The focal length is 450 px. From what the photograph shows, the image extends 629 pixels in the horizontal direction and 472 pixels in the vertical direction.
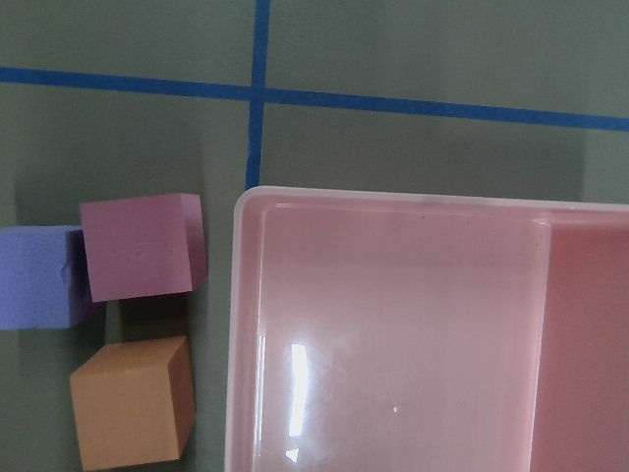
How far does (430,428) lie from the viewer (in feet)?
1.163

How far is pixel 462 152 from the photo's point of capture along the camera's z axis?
34.2 cm

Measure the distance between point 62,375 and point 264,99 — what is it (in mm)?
248

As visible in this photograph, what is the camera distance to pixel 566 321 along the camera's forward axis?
330 millimetres

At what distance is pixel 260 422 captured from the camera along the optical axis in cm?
34.4

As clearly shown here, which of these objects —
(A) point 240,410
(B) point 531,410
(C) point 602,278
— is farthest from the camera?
(B) point 531,410

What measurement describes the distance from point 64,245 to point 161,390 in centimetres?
10.6

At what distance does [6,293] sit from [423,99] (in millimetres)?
302

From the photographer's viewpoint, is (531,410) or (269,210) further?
(531,410)

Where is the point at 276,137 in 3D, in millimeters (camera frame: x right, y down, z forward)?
(-28, -71, 330)

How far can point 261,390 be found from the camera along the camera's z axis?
342 mm

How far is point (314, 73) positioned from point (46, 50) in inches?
7.31

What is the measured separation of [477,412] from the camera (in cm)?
35.6

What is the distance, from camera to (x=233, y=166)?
0.329 m

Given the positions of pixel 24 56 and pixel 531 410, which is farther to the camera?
pixel 531 410

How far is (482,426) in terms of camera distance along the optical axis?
35.8 centimetres

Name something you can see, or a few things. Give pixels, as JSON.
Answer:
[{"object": "pink tray", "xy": [245, 295]}]

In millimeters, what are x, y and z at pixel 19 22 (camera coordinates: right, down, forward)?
(-203, -145, 309)
